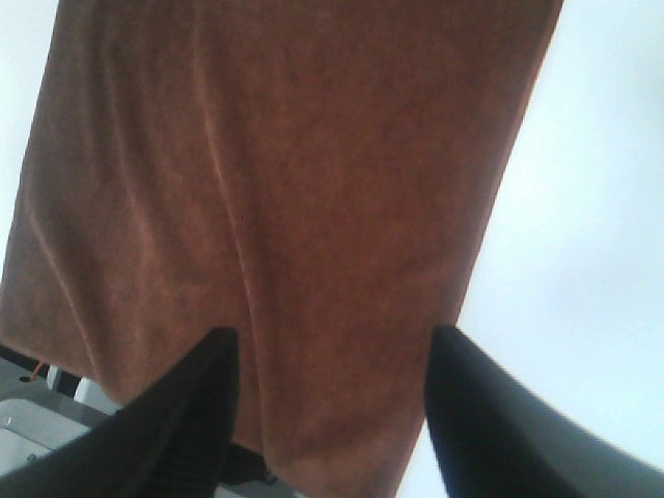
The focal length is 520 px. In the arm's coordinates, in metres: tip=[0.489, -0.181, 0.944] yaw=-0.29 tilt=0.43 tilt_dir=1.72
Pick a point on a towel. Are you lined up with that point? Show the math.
Towel: pixel (291, 186)
Going straight down, the gripper lands at: (386, 290)
Gap right in the picture ~ -0.061 m
Gap up in the picture ~ 0.063 m
Picture right, in the arm's axes = (cos(yaw), sin(yaw)) = (cos(-0.29), sin(-0.29)) = (0.958, -0.286)
Picture up, in the arm's axes = (-sin(yaw), cos(yaw)) = (0.286, 0.958)
Move = gap right * picture right + gap up * picture up = -0.061 * (0.958, -0.286) + 0.063 * (0.286, 0.958) = (-0.040, 0.078) m
New position = tip + move = (0.489, -0.181) + (-0.040, 0.078) = (0.449, -0.103) m
Distance to move = sqrt((-0.040)**2 + 0.078**2) = 0.088 m
Lined up (within 0.02 m)? 0.088 >= 0.02, so no
